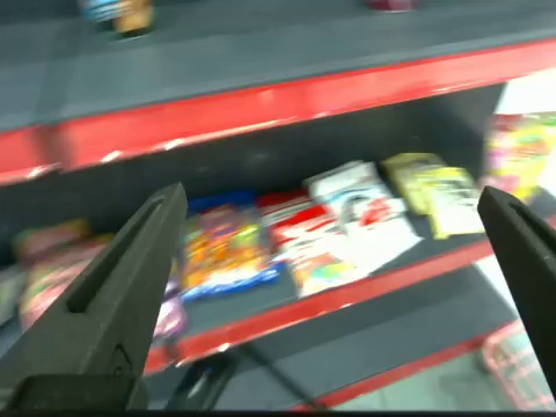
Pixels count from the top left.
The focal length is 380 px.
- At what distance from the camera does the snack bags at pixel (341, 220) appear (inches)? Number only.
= 28.4
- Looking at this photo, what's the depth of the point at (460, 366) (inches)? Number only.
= 38.8
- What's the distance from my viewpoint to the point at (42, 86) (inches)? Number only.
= 16.1
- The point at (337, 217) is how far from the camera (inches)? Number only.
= 28.5
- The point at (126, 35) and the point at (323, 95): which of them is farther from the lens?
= point at (126, 35)
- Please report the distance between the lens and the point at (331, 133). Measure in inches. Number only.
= 31.3
